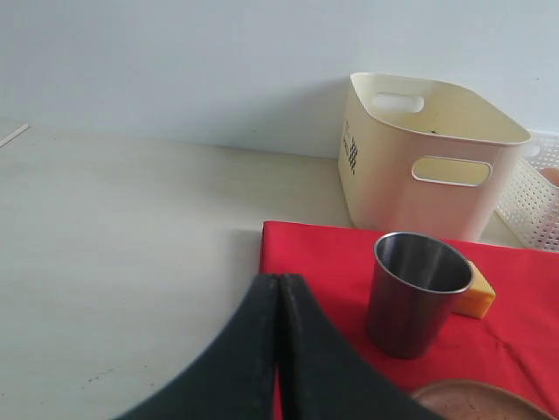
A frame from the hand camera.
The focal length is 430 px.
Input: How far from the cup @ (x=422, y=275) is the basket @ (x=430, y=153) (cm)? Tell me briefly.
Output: Estimated: 13.7 cm.
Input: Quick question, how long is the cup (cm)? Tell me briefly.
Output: Maybe 9.8 cm.
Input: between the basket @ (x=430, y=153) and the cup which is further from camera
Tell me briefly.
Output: It's the basket.
